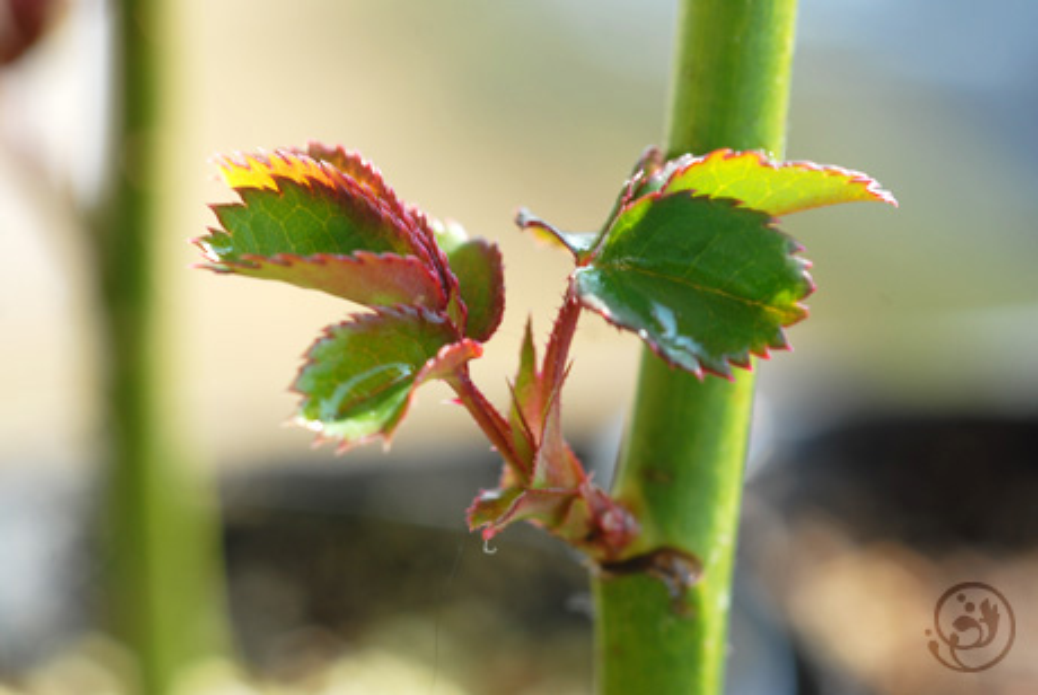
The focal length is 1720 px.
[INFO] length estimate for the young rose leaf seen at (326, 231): 0.017 m
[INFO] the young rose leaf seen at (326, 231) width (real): 0.009 m
